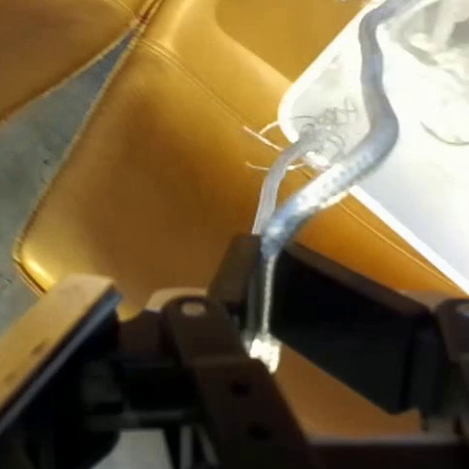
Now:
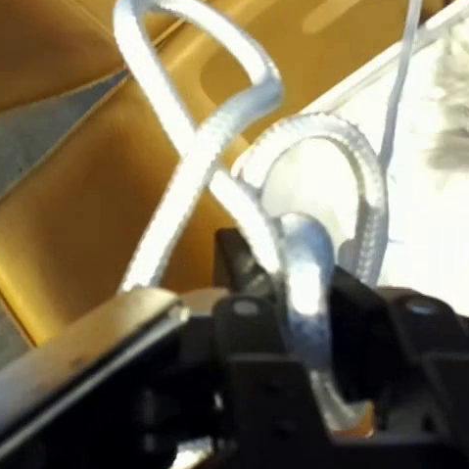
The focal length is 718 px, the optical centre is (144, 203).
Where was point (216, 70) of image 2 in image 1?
[234, 2]
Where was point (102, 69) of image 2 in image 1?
[109, 34]
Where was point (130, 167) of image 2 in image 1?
[165, 134]
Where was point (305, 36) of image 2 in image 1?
out of view
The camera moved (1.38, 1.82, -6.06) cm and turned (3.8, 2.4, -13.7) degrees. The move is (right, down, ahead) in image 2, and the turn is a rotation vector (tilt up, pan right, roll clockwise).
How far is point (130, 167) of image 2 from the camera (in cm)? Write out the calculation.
Same point in image 1: (165, 134)
Lens distortion: small
With the camera's turn undone = (165, 134) rotated by (-3.8, -2.4, 13.7) degrees = (145, 185)
Shift in y = 185 - 167 = 18 px
Pixels from centre = 185 - 203 = -18 px
Depth = (focal length * move down - pixels from centre * move ahead) / shift = (718 * 1.82 - (-18) * (-6.06)) / 18 = (1306.76 - 109.08) / 18 = 1197.68 / 18 = 66.5 cm
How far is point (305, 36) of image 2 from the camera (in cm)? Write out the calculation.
Same point in image 1: out of view, so can't triangulate
Depth ~ 64.2 cm
